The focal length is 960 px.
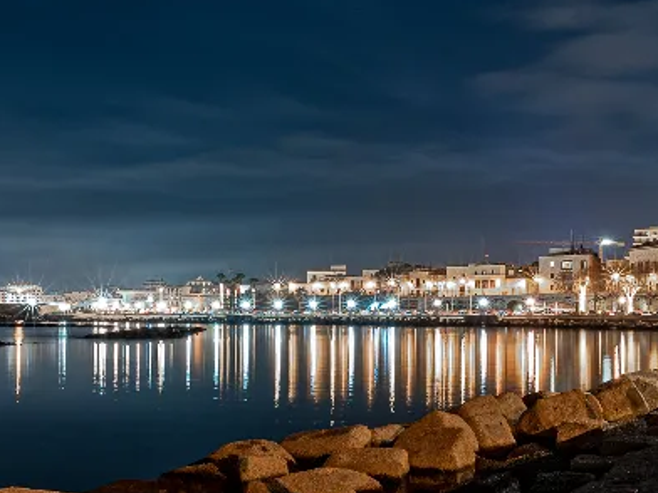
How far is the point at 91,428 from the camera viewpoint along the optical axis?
31582 millimetres

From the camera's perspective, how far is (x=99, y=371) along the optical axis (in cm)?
5835

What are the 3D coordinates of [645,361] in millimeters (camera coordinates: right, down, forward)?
(20633, 7719, 63262)

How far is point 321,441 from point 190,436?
1218 centimetres

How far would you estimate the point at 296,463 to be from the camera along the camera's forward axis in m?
16.9

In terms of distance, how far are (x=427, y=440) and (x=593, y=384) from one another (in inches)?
1234

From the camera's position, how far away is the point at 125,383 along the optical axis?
49795 millimetres

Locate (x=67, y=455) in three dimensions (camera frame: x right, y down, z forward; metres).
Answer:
(-7.31, 5.88, 26.01)

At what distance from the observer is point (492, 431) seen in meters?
18.9

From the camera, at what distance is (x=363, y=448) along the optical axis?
15769 millimetres

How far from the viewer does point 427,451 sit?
16517 mm

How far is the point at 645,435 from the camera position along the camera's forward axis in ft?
53.0

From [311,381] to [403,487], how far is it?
33936 mm

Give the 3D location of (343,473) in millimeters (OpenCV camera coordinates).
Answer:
(201, 3323, 13645)

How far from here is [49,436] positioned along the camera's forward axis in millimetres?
29405
